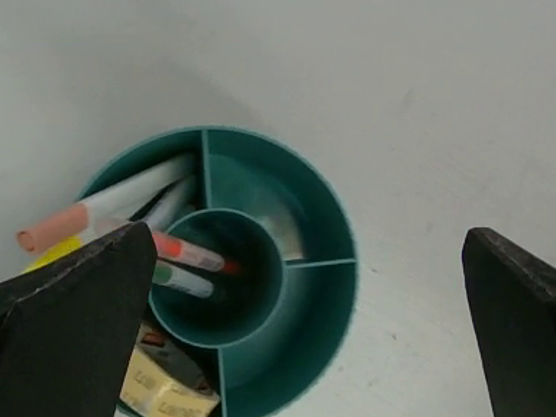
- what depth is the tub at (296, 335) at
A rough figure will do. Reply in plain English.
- The tub at (296, 335) is at a depth of 352 mm.
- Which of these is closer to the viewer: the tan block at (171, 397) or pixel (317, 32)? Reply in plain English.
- In this photo, of the tan block at (171, 397) and pixel (317, 32), the one closer to the camera is the tan block at (171, 397).
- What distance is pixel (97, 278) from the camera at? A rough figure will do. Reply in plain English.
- Pixel (97, 278) is at a depth of 122 mm.
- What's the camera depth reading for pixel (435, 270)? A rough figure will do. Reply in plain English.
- The z-distance from the camera to pixel (435, 270) is 403 mm.
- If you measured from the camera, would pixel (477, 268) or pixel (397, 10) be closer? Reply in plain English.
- In the comparison between pixel (477, 268) and pixel (397, 10), the closer to the camera is pixel (477, 268).
